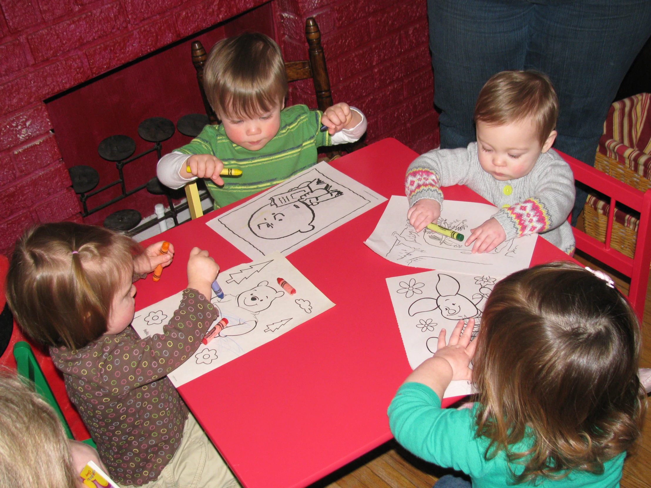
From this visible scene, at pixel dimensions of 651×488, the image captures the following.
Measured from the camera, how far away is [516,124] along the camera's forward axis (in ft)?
3.90

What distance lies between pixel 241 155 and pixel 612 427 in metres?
1.10

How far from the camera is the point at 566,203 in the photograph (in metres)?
1.19

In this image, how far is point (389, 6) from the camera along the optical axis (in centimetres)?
203

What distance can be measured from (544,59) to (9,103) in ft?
4.51

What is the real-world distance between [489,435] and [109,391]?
62 cm

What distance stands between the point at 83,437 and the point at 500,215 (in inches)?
43.0

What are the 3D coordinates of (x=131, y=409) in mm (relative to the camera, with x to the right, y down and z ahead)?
(-355, 302, 1017)

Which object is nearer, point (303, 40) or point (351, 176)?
point (351, 176)

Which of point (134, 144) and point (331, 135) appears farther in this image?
point (134, 144)

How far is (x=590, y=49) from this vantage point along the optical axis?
1354 mm

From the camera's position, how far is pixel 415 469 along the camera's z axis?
1.49 metres

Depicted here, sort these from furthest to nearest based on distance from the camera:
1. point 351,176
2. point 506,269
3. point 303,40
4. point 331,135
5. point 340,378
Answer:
point 303,40
point 331,135
point 351,176
point 506,269
point 340,378

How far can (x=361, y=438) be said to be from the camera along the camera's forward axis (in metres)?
0.80

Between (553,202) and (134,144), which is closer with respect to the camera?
(553,202)

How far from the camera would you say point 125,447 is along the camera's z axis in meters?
1.06

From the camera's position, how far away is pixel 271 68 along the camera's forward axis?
4.63ft

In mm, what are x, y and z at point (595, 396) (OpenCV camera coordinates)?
(356, 202, 736)

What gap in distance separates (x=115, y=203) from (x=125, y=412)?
3.92ft

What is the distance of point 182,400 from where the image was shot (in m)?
1.17

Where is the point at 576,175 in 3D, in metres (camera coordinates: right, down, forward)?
(0.56, -0.15, 1.24)

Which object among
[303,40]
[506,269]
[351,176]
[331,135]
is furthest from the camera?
[303,40]

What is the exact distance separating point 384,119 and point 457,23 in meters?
0.86
